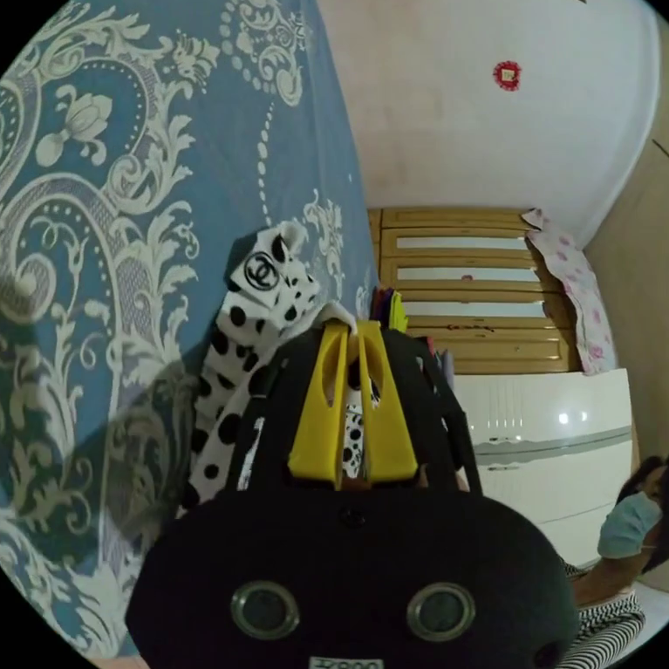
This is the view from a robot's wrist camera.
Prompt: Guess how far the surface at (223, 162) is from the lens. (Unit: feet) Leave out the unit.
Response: 0.6

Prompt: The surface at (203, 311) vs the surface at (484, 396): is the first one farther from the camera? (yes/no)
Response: No.

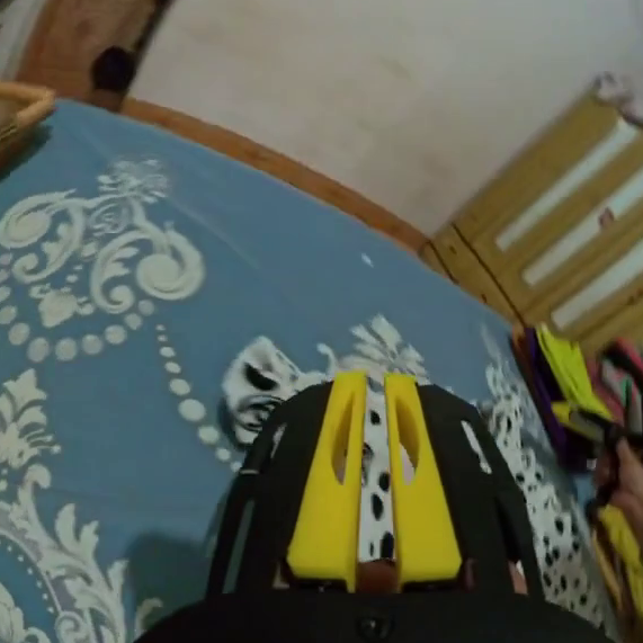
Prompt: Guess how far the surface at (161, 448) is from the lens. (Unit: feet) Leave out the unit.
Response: 0.7

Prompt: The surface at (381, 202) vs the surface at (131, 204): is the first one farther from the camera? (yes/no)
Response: Yes.

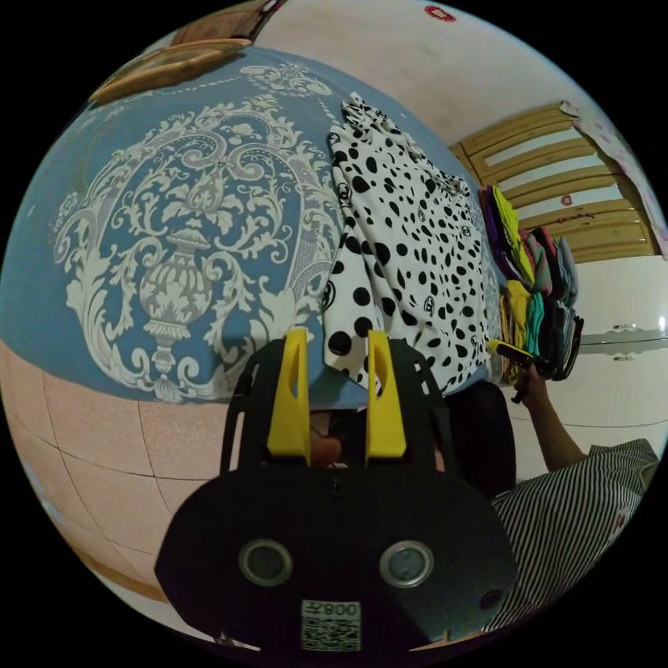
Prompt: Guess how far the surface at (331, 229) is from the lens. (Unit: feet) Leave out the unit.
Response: 0.7

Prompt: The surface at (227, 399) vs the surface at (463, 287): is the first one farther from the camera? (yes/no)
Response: No.

